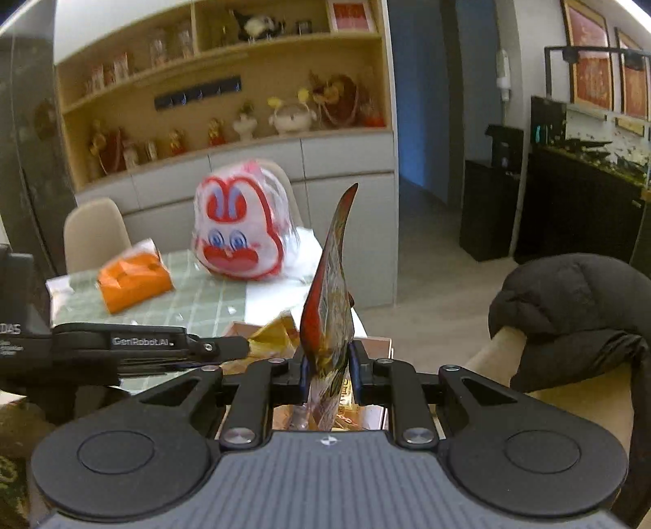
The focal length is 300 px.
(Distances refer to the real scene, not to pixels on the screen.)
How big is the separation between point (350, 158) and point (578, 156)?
1.385 meters

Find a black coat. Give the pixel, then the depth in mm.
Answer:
[570,309], 348 mm

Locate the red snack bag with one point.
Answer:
[329, 285]

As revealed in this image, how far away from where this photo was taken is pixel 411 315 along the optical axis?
1.656 metres

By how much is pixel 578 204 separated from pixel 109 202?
2517 millimetres

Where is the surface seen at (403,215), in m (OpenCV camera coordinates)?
(0.708, -0.588, 2.860)

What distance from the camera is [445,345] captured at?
1434 millimetres

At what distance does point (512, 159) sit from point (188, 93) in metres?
2.063

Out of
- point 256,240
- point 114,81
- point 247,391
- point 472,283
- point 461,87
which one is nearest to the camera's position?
point 247,391

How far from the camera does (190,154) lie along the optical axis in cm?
121.8

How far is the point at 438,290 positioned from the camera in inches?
72.02

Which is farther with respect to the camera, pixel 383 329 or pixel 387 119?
pixel 383 329

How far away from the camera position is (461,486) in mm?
40

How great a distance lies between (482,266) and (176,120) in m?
2.194

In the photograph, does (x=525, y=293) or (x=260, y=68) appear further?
(x=260, y=68)

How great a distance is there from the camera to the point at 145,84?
3.725ft

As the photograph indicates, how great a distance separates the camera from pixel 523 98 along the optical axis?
4.813 ft

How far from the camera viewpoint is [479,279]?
1.882 m

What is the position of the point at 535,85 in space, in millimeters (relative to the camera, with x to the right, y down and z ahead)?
(1398, -1300, 1401)
